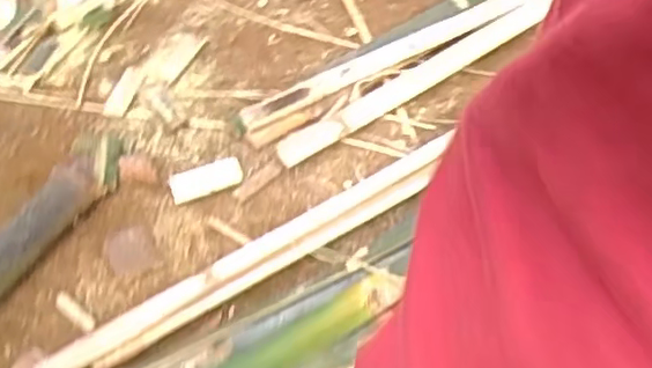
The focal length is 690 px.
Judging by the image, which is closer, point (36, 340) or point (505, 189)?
point (505, 189)

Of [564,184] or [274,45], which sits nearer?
[564,184]

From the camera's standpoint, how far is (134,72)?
95.0cm

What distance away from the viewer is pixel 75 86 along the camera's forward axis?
95.3cm

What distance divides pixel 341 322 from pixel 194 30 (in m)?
0.58

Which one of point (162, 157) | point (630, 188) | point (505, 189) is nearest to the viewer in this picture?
point (630, 188)

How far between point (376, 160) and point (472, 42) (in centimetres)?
23.7

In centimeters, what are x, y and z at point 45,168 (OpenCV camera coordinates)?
(-34.7, -1.9, 85.9)

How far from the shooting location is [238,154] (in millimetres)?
843

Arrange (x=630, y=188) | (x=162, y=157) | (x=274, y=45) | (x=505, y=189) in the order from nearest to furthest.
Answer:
(x=630, y=188) < (x=505, y=189) < (x=162, y=157) < (x=274, y=45)

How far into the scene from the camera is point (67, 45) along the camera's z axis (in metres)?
1.01

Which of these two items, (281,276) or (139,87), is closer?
(281,276)

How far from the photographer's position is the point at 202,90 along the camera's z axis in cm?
94.2

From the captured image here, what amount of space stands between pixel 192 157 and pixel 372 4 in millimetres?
372

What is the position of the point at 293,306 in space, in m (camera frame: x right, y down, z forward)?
(-0.030, 0.112, 0.640)

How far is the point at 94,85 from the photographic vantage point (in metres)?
0.97

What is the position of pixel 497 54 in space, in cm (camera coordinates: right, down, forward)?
(22.9, -17.2, 92.7)

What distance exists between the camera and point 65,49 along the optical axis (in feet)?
3.31

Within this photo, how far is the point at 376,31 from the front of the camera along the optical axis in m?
0.99

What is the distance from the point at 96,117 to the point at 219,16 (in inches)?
9.92

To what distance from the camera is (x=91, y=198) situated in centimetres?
77.0

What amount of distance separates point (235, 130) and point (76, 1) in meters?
0.39

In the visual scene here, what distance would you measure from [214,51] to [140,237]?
0.36 metres
